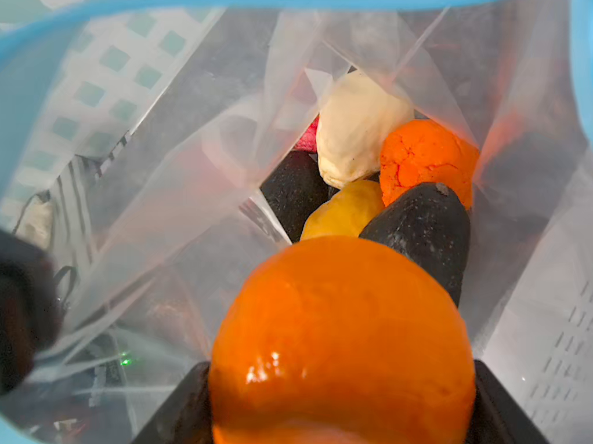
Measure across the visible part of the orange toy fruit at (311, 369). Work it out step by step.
Real size ~ 5.4 cm
Edges: (214, 345), (471, 409)
Apparent size = sqrt((471 - 214)**2 + (409 - 345)**2) = 265 px
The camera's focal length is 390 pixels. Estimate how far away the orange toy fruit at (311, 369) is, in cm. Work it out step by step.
Distance from the camera = focal length * real size / apparent size = 390 * 5.4 / 265 = 7.9 cm
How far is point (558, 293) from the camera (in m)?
0.142
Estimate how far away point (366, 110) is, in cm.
26.0
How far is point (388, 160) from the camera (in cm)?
24.3
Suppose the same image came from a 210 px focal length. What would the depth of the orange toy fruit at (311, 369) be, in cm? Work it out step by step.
Distance from the camera = focal length * real size / apparent size = 210 * 5.4 / 265 = 4.3 cm
